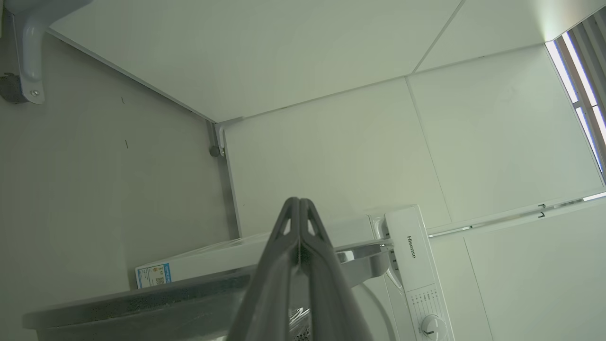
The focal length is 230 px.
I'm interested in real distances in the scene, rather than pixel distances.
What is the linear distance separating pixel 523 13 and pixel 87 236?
5.001 ft

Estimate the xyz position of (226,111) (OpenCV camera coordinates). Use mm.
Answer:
(-363, -351, 1086)

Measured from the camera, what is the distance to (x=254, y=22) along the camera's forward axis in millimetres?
626

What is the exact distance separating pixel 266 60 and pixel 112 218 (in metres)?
0.71

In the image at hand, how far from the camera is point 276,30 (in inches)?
26.33

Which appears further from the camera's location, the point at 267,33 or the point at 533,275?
the point at 533,275

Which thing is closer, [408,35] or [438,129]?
[408,35]

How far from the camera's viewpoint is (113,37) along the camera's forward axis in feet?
1.86

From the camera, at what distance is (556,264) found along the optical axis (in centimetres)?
90.2

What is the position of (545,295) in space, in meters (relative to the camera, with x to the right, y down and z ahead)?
(1.009, 0.456, 0.900)

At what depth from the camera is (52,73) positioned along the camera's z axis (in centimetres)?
59.5

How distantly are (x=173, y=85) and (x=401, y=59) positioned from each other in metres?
0.89

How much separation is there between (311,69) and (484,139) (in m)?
0.81

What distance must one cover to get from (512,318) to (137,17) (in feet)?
5.41

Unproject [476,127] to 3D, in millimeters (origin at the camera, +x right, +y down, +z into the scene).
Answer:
(764, -256, 990)

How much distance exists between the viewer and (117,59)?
2.131 ft

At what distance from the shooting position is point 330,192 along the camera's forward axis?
108.1 cm

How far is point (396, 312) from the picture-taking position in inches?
20.47

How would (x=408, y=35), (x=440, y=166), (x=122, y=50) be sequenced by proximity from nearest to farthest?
1. (x=122, y=50)
2. (x=408, y=35)
3. (x=440, y=166)

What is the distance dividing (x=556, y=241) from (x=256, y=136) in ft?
4.63

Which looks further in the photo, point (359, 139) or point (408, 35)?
point (359, 139)

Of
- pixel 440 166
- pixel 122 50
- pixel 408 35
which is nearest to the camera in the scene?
pixel 122 50

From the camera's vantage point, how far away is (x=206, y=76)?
81.5cm
